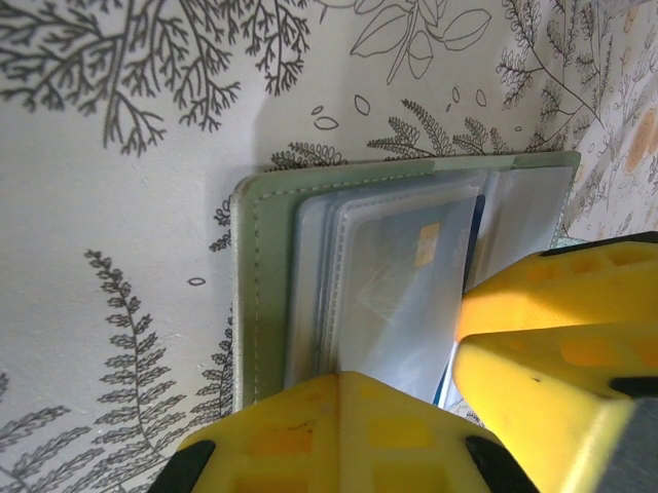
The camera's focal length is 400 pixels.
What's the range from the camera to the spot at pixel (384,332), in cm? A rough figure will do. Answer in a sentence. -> Looking through the camera, the spot at pixel (384,332) is about 10 centimeters away.
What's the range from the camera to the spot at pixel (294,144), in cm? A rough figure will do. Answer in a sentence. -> Looking through the camera, the spot at pixel (294,144) is about 8 centimeters away.
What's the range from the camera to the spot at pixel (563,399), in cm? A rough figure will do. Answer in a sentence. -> Looking through the camera, the spot at pixel (563,399) is about 8 centimeters away.
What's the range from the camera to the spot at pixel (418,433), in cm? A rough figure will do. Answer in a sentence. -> Looking through the camera, the spot at pixel (418,433) is about 7 centimeters away.
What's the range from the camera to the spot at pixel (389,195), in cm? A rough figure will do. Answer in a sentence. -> Looking through the camera, the spot at pixel (389,195) is about 9 centimeters away.
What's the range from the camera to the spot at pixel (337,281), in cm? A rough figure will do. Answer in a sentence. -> Looking through the camera, the spot at pixel (337,281) is about 8 centimeters away.
